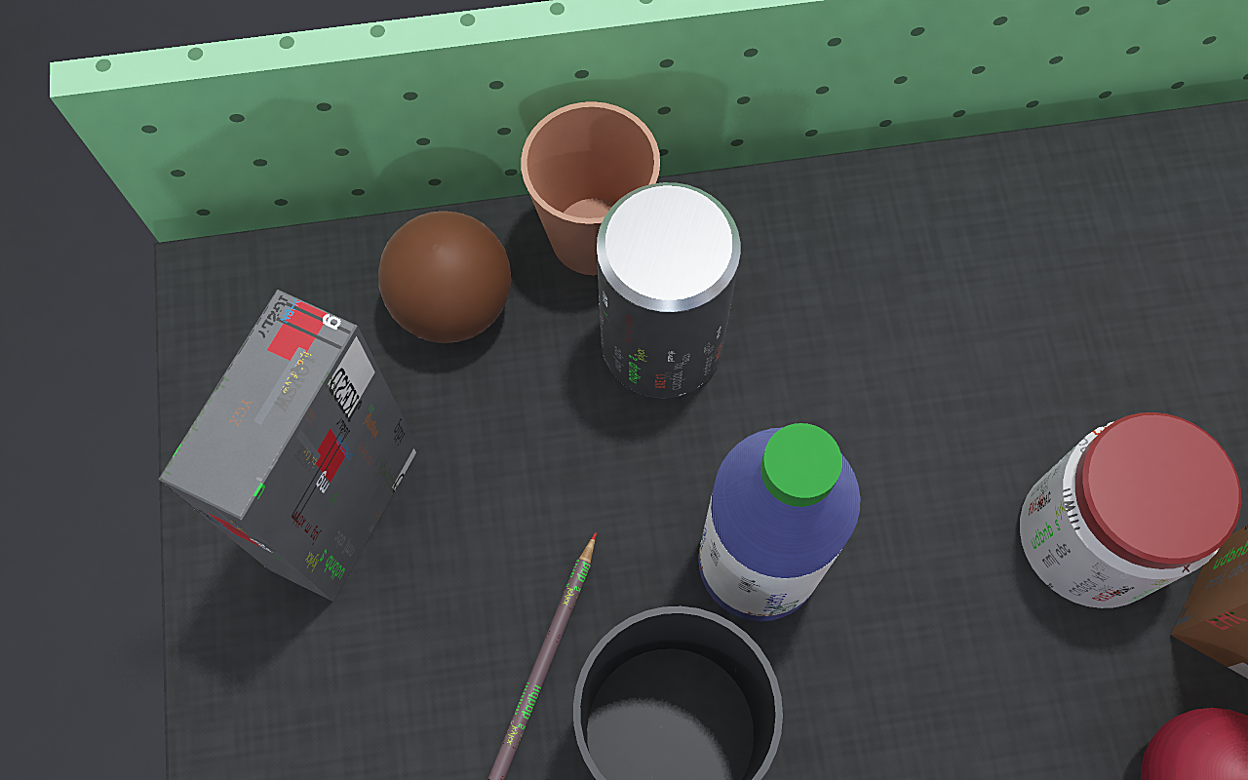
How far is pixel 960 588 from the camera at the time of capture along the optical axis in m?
0.651

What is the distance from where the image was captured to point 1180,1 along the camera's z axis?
0.687 m

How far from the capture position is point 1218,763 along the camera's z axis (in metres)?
0.560

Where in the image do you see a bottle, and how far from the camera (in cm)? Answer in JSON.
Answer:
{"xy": [776, 521], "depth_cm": 51.4}

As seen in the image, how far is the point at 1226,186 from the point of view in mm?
731

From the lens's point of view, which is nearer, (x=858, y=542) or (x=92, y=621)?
(x=858, y=542)

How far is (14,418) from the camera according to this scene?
1.647 m

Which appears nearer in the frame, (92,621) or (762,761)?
(762,761)

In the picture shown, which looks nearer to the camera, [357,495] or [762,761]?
[762,761]

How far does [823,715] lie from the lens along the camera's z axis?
62.9 cm

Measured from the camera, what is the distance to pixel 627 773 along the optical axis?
61.6 cm

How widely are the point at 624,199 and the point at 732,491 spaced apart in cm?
15.2

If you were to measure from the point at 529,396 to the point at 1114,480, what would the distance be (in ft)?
0.970

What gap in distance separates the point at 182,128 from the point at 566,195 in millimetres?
204

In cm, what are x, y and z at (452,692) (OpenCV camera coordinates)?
(-8.5, 15.0, 63.4)

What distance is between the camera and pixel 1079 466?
58.2cm

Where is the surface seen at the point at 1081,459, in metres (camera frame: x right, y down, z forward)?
(0.208, 0.032, 0.583)

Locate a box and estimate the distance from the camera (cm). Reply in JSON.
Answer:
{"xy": [296, 447], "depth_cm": 51.6}

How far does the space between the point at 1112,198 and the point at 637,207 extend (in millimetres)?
306
